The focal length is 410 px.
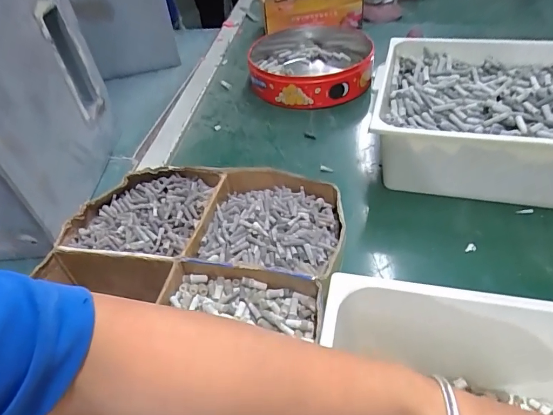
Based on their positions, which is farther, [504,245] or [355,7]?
[355,7]

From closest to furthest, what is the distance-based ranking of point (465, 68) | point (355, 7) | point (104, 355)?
1. point (104, 355)
2. point (465, 68)
3. point (355, 7)

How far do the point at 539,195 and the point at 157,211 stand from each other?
461 millimetres

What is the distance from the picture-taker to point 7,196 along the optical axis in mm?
465

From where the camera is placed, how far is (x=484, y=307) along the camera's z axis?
0.31 m

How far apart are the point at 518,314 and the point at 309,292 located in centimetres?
15.9

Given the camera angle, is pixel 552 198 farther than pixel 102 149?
No

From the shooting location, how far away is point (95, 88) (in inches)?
26.28

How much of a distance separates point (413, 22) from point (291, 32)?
290 mm

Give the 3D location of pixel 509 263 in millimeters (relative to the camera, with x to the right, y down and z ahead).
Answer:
(270, 65, 473)

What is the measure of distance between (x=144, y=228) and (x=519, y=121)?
47.9 centimetres

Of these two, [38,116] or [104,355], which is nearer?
[104,355]

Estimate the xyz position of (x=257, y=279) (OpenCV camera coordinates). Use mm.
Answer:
(-16, 61, 349)

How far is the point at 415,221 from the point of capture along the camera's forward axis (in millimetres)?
528

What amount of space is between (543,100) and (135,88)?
0.75 m

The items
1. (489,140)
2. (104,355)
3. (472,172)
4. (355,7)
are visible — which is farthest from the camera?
(355,7)

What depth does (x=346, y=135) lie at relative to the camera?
64.6 centimetres

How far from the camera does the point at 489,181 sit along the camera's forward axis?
517 millimetres

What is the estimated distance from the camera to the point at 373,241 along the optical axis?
0.53 metres

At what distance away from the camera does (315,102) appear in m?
0.73

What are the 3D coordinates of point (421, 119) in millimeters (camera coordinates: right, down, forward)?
(196, -119, 551)

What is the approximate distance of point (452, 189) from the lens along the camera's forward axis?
21.55 inches

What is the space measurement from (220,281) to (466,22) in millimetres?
927
